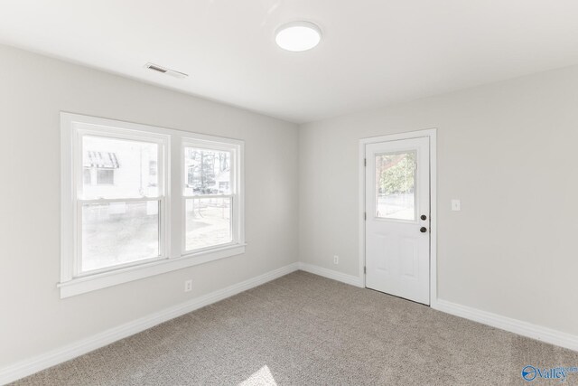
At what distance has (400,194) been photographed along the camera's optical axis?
3.41m

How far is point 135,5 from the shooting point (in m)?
1.56

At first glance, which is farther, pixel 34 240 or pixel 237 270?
pixel 237 270

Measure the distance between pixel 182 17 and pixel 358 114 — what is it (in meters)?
2.64

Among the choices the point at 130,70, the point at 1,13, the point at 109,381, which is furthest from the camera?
the point at 130,70

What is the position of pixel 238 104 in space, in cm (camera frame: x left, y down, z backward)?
(64, -112, -340)

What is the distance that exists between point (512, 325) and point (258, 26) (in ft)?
11.4

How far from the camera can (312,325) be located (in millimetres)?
2752

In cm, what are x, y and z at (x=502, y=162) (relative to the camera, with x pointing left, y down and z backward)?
(-213, -31, -268)

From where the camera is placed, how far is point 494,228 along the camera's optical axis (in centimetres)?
273

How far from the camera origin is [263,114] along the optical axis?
3865mm

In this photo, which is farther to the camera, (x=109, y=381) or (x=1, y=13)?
(x=109, y=381)

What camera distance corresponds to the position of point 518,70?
2422 mm

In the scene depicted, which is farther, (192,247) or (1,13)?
(192,247)

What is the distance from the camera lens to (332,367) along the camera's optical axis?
83.8 inches

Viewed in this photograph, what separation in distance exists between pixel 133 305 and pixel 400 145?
3.47 meters

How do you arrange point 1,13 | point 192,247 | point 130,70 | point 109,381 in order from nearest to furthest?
point 1,13 → point 109,381 → point 130,70 → point 192,247

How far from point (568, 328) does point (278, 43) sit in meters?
3.43

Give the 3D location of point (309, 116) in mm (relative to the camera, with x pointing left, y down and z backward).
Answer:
(-300, -1135, -3961)

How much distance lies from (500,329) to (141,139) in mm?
4062

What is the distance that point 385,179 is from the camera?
3555 mm

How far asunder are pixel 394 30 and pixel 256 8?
92cm

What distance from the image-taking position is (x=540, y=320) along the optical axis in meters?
2.49
